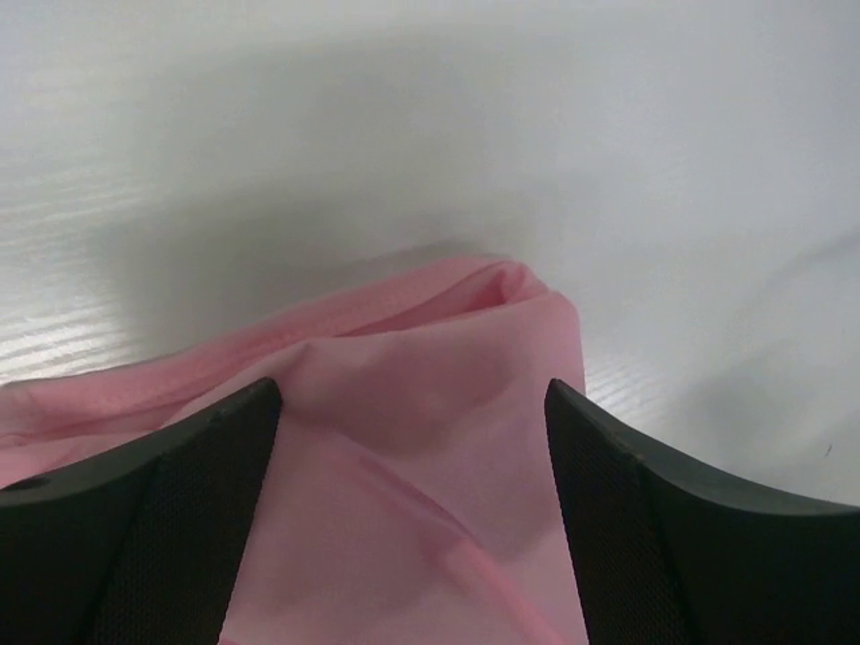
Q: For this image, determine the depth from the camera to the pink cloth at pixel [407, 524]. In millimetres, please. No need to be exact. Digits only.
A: 161
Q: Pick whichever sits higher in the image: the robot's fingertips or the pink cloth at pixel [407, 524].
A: the robot's fingertips
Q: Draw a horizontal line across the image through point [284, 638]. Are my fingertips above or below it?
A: above
